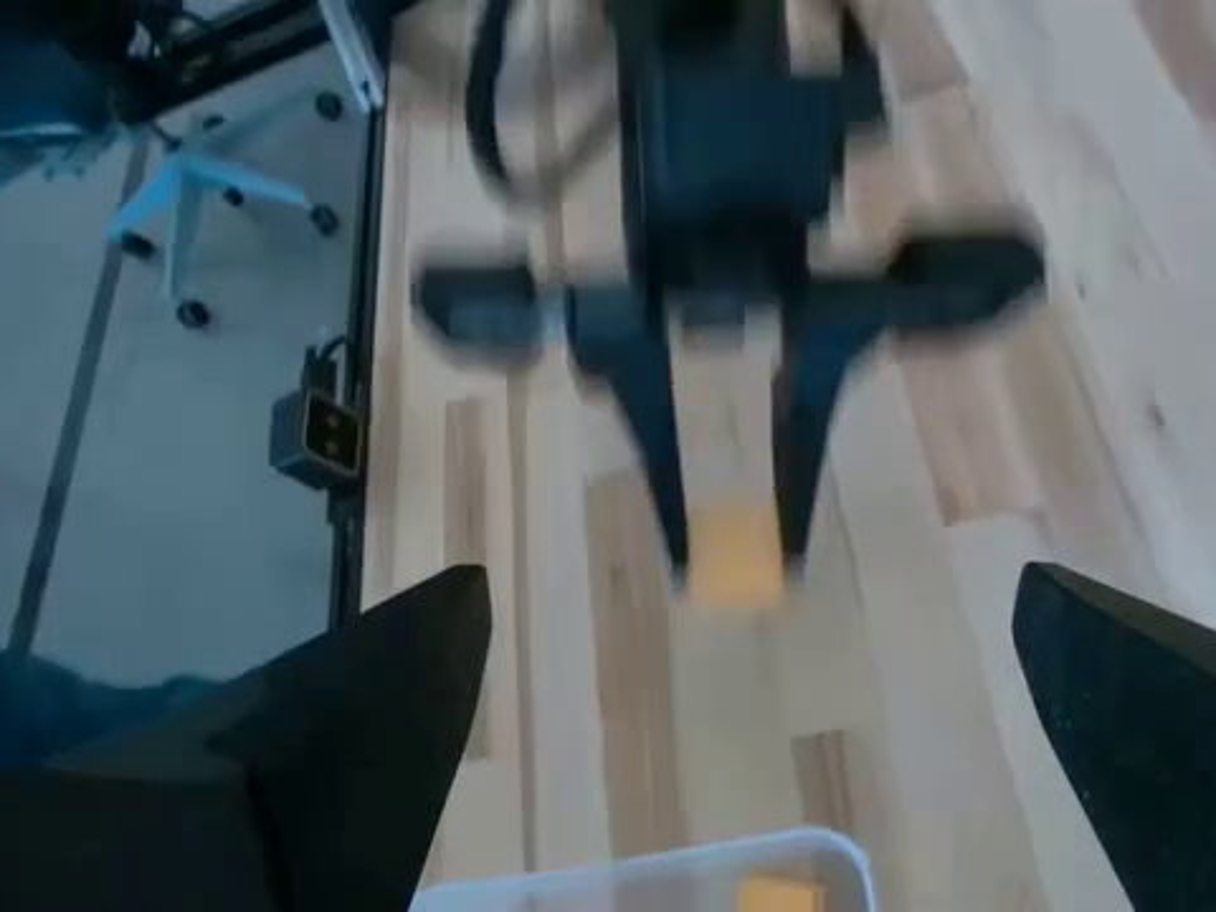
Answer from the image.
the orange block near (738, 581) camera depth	24.5 cm
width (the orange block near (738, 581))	2.7 cm
